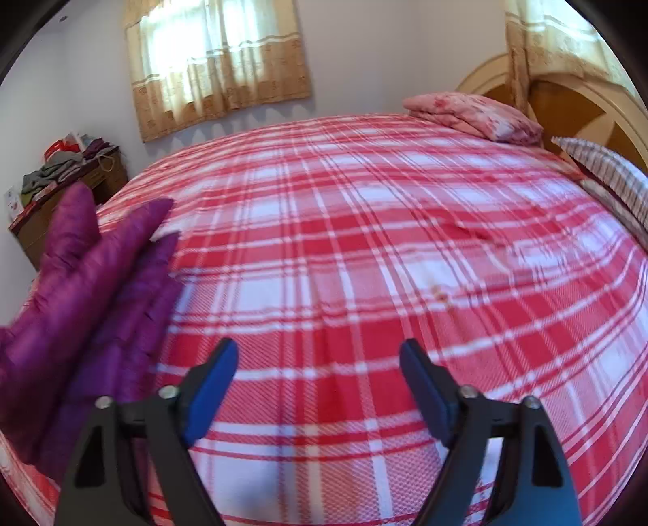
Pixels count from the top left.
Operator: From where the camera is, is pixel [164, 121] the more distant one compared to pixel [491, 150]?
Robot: Yes.
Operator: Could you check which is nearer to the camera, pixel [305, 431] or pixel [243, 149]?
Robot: Pixel [305, 431] is the nearer one.
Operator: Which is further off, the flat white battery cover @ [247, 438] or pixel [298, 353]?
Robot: This photo doesn't show any flat white battery cover.
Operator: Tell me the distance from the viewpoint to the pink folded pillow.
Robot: Depth: 60.0cm.
